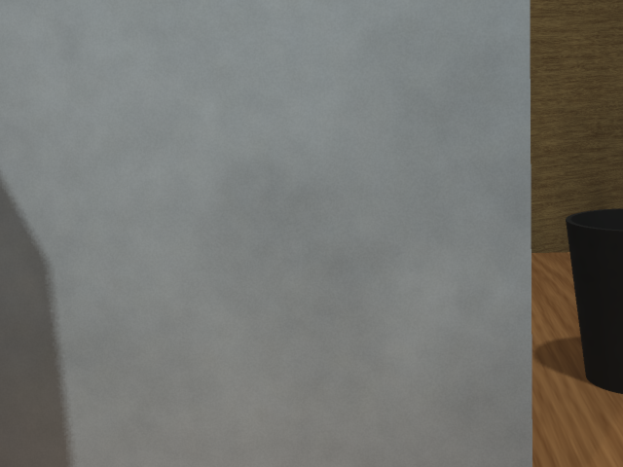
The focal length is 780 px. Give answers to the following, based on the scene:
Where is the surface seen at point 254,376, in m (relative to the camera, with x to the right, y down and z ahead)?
(-0.024, 0.060, 0.331)

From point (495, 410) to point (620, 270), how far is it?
0.633 feet

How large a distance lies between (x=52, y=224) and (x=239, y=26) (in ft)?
0.38

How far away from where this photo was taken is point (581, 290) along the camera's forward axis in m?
0.50

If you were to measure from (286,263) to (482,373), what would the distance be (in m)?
0.09

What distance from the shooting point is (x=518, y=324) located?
0.31 m

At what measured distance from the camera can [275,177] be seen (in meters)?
0.31

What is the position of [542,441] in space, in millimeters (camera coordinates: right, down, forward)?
(128, 115, 437)

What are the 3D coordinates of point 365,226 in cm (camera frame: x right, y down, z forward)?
(2.2, -0.3, 31.4)

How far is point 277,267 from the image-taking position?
32.1 centimetres

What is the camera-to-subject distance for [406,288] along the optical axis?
12.46 inches

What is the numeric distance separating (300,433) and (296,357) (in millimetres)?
34

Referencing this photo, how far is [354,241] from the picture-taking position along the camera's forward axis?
1.035 ft

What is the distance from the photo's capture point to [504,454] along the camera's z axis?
0.33m

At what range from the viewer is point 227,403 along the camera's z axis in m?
0.33

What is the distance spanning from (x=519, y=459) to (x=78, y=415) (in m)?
0.19

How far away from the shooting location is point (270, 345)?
0.33 meters
